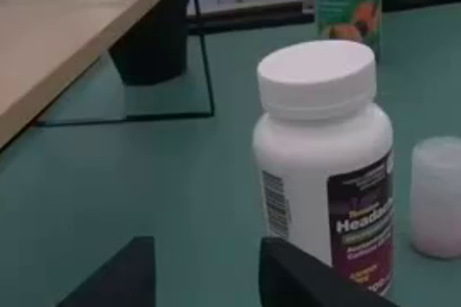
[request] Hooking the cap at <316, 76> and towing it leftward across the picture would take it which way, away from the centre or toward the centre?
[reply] toward the centre
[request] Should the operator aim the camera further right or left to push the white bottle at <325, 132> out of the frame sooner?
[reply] left
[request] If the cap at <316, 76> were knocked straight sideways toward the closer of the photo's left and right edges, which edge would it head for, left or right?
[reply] right
